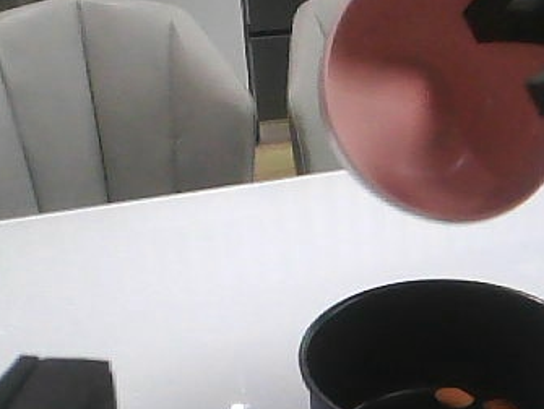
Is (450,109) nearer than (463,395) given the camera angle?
Yes

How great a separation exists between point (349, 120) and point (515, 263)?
1.281 feet

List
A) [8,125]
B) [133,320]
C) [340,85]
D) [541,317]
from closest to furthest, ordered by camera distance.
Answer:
1. [340,85]
2. [541,317]
3. [133,320]
4. [8,125]

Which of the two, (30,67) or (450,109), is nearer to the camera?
(450,109)

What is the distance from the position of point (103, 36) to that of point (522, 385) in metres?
1.06

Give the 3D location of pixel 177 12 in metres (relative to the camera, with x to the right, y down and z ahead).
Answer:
(-0.156, -0.325, 1.394)

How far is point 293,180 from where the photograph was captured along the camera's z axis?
964 mm

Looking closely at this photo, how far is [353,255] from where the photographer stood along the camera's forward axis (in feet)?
2.50

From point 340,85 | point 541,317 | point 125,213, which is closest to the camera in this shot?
point 340,85

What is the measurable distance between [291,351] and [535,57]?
314 mm

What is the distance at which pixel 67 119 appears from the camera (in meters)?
1.36

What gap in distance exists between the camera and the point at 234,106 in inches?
51.81

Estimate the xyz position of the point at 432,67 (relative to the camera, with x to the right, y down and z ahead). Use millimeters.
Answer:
(84, -72, 414)

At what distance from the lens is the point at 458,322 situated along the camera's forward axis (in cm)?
51.3

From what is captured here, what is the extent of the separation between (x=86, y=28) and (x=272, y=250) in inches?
29.40

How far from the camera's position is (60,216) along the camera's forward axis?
91.3 cm

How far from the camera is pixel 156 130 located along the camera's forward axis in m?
1.38

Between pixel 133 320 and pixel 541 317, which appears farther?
pixel 133 320

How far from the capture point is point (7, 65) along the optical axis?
1315 mm

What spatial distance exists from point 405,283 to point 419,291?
11mm

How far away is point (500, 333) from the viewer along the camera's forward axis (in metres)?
0.50

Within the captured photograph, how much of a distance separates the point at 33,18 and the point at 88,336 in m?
0.84

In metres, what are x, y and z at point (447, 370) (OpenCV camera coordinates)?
(0.118, 0.113, 0.527)
